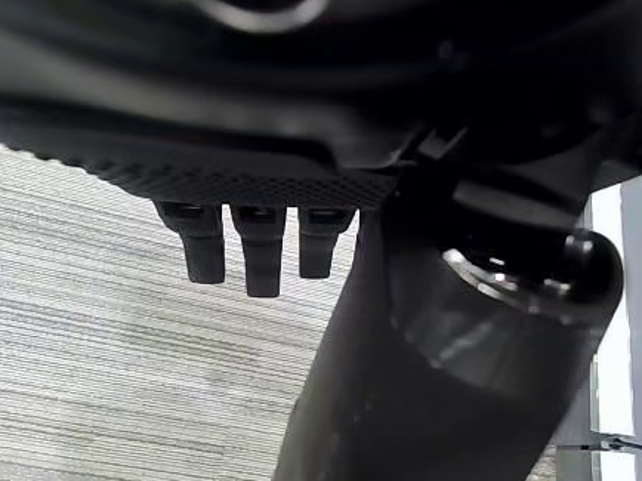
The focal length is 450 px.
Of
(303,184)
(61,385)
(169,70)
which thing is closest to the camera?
(169,70)

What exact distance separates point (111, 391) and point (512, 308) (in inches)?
21.98

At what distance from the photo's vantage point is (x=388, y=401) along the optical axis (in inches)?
2.75

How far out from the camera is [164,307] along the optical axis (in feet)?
1.822

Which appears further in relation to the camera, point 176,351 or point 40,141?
point 176,351

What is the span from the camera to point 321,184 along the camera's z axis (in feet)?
0.253

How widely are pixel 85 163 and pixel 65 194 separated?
1.933ft

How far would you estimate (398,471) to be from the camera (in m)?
0.072

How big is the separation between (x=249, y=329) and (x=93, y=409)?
20.2cm

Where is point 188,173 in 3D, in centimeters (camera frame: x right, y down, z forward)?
(-2.0, -1.0, 7.1)

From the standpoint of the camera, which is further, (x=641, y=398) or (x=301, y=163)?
(x=641, y=398)

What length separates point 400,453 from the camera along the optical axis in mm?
71

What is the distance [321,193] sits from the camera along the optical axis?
0.265 ft

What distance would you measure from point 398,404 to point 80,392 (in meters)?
0.553

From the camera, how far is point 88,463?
0.492m

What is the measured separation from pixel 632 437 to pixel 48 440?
26.61 inches

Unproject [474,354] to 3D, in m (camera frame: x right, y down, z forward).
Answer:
(0.022, 0.016, 0.062)

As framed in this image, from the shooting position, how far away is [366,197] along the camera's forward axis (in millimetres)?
78

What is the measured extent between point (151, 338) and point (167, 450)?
13.5 cm

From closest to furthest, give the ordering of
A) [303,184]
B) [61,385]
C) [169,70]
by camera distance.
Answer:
1. [169,70]
2. [303,184]
3. [61,385]

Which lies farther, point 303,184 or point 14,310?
point 14,310

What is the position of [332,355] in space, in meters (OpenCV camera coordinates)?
(0.002, 0.021, 0.080)

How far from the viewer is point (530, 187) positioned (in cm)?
6.6
